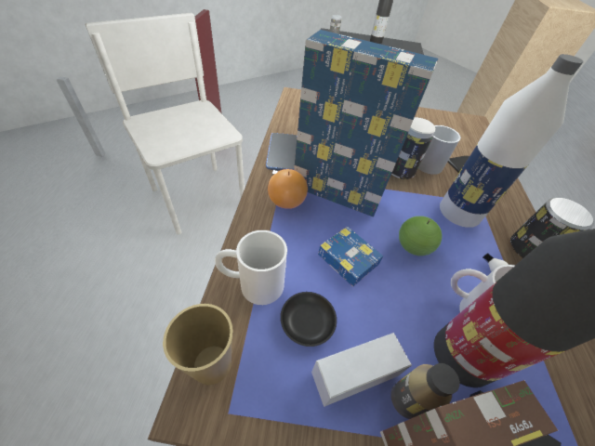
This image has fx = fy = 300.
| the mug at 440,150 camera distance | 67.5 cm. |
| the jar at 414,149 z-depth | 63.4 cm. |
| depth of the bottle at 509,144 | 47.7 cm. |
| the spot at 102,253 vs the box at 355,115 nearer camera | The box at 355,115. |
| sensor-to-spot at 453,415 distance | 24.5 cm. |
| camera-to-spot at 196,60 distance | 141.5 cm. |
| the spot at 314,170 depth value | 59.7 cm. |
